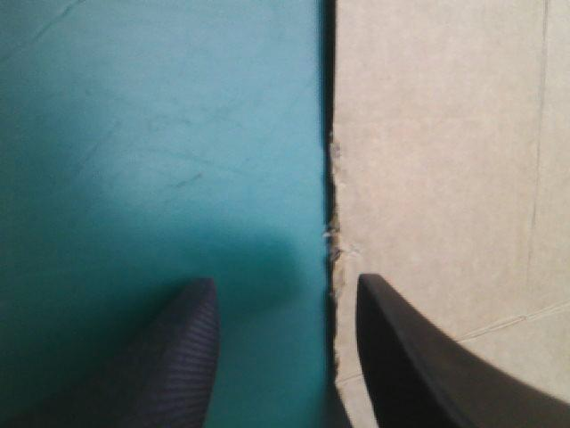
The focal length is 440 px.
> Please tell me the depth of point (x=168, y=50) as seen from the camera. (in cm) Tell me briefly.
Somewhere near 11.0 cm.
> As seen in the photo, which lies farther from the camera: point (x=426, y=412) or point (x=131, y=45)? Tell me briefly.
Point (x=131, y=45), by depth.
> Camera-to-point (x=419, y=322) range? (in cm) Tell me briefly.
9.0 cm or so.
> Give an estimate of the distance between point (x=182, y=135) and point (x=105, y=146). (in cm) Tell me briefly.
Around 1.9 cm, point to point.
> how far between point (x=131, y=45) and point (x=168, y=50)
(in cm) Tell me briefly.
About 0.9 cm.
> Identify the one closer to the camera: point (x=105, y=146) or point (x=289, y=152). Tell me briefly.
It's point (x=105, y=146).
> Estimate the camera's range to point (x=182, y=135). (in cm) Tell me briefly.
11.4 cm or so.
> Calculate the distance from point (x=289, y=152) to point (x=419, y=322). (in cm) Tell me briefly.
About 6.1 cm apart.
